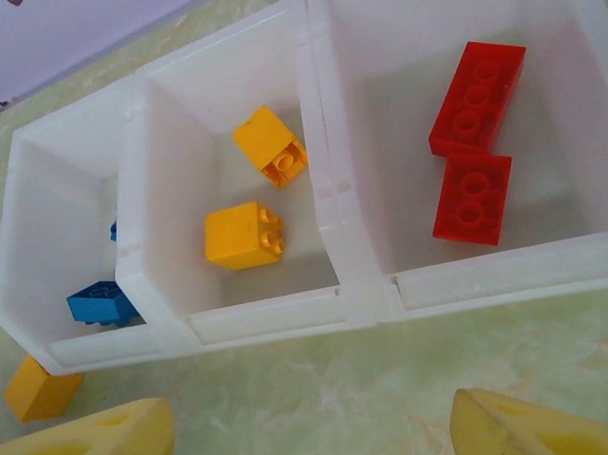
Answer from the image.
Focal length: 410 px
Operator: Would choosing the red lego @ (x=480, y=93) be an error if the request was for whichever of the red lego @ (x=480, y=93) and the small blue lego @ (x=102, y=303) is further left in the image?
Robot: Yes.
Operator: With x increasing rightward in the image, would sorting the list [the red lego @ (x=480, y=93), the small blue lego @ (x=102, y=303)] by descending x leave it unchanged?
Robot: Yes.
Operator: If the picture loses rows of pixels from its bottom, does the small blue lego @ (x=102, y=303) outlast the red lego @ (x=480, y=93)?
Robot: No.
